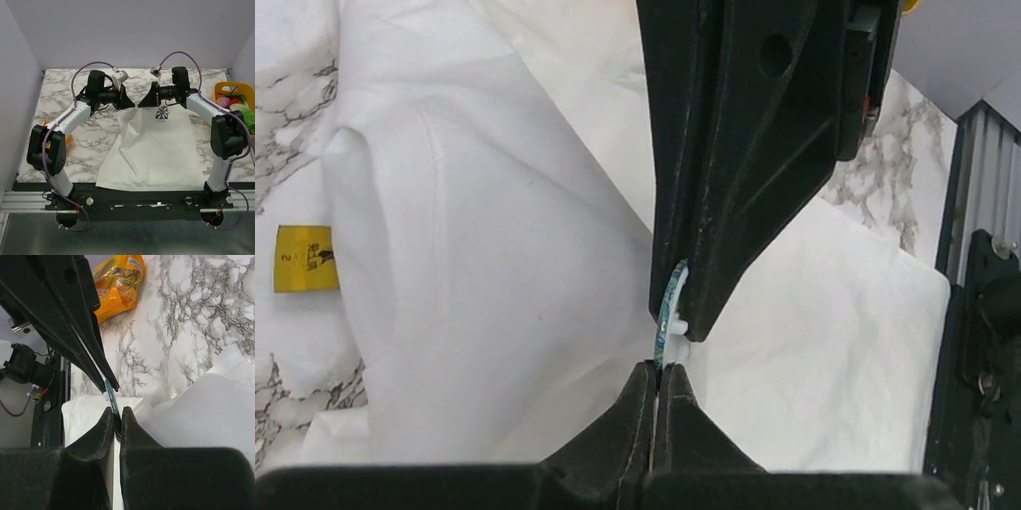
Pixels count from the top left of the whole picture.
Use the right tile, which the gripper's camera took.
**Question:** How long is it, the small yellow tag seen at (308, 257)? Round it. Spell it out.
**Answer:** Four centimetres.

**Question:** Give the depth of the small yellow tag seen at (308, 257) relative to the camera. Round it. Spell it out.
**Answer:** Twenty-seven centimetres.

